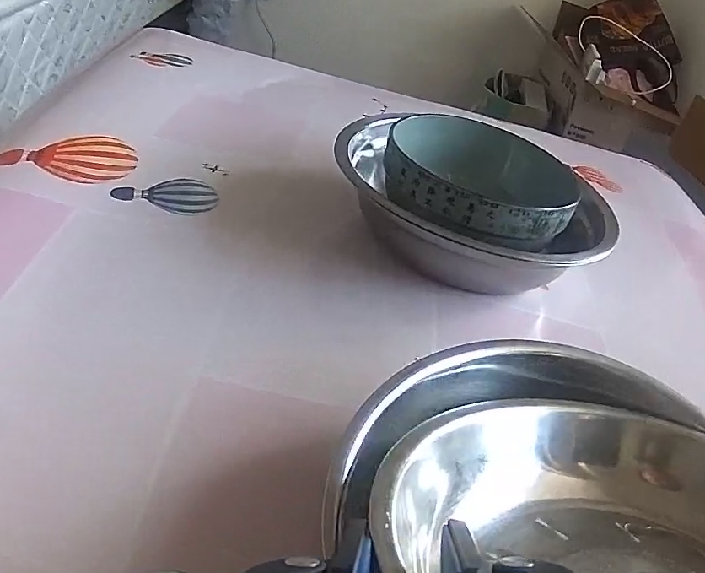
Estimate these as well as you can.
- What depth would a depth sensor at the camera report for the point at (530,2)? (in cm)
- 168.3 cm
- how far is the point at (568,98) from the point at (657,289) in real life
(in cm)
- 130.1 cm
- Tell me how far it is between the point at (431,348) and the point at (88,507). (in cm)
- 17.1 cm
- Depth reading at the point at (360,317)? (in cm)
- 30.3 cm
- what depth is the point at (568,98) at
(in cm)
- 154.1 cm
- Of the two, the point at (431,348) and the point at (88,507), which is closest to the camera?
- the point at (88,507)
